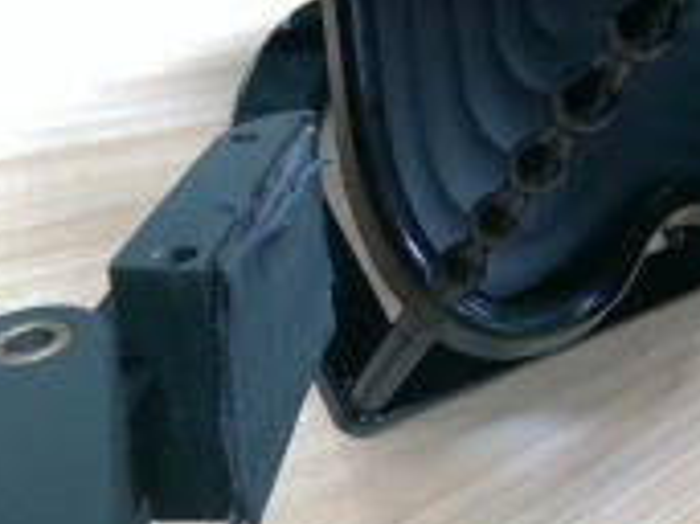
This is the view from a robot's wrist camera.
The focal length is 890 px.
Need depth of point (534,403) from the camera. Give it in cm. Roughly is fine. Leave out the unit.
41

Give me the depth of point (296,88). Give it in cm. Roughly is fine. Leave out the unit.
45

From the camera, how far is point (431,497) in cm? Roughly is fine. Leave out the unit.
38

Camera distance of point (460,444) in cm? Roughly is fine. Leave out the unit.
39

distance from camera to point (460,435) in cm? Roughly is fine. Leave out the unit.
39

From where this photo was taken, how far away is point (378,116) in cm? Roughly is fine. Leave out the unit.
30

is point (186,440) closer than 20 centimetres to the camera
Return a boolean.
True

